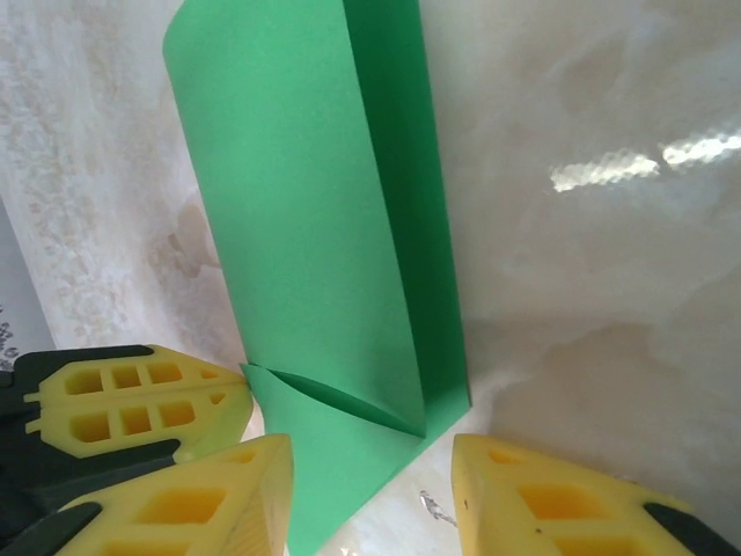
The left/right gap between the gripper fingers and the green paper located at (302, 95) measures 1.4 centimeters left.
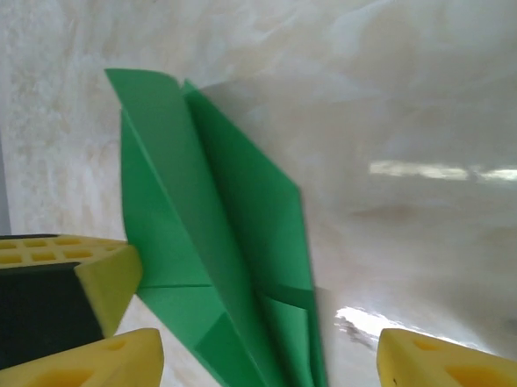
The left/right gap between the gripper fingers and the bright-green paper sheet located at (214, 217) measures 2.3 centimeters left.
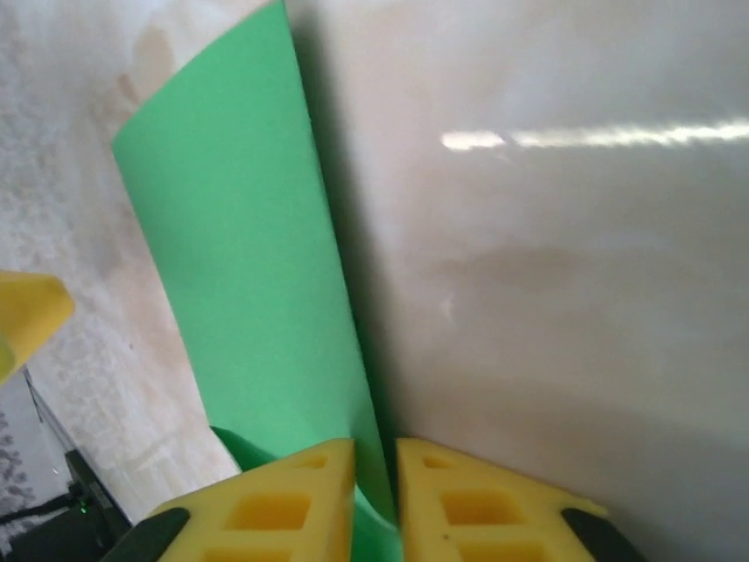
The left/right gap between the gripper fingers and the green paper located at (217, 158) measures 3.6 centimeters left.
